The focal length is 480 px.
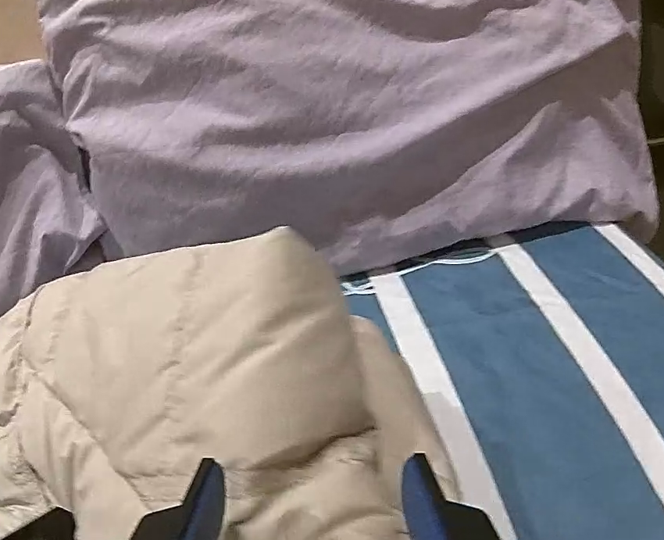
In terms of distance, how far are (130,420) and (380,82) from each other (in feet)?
1.142

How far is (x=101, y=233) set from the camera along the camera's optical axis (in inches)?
17.49

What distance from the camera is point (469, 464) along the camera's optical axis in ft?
0.925

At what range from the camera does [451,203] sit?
0.441 metres

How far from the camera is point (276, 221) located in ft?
1.374

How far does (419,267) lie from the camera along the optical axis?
0.457m

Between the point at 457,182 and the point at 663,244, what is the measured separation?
1.315m

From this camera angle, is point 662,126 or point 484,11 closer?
point 484,11

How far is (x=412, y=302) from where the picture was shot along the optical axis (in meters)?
0.418

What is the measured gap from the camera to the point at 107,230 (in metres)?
0.447

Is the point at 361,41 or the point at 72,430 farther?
the point at 361,41

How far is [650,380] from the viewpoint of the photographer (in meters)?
0.302

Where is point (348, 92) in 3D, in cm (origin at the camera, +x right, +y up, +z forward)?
(1.4, 15.3, 39.6)

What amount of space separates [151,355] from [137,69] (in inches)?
12.40

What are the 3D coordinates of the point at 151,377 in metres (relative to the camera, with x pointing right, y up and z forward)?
(-0.067, -0.039, 0.168)

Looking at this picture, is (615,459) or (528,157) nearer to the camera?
(615,459)

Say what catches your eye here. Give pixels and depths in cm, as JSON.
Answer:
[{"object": "jacket", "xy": [175, 372], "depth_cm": 16.5}]

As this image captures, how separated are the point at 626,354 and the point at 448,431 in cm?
16.3
